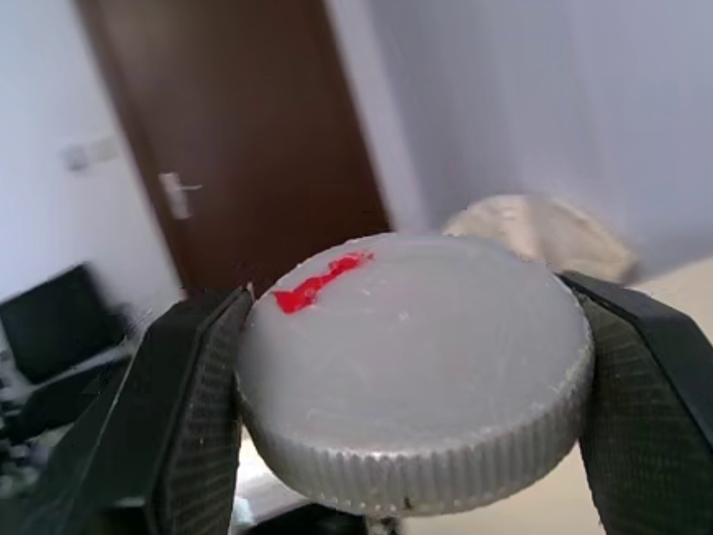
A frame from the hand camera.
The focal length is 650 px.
Query: What's the distance to the spot at pixel (222, 343) from the camera position in centimeters? Answer in a sentence.
Result: The range from the camera to the spot at pixel (222, 343) is 8.6 centimetres.
Query: Tell me how much more distant the spot at pixel (582, 248) is than the spot at pixel (590, 424). Give it in centimeters. Answer in a sentence.
Result: The difference in camera distance, the spot at pixel (582, 248) minus the spot at pixel (590, 424), is 118.7 centimetres.
Query: Tell me the distance from the camera to the spot at pixel (638, 306). Give it in centimeters. Answer in a sentence.
Result: The spot at pixel (638, 306) has a depth from the camera of 8.3 centimetres.
Query: Is the spot at pixel (417, 478) more distant from the camera than 14 centimetres?
Result: No
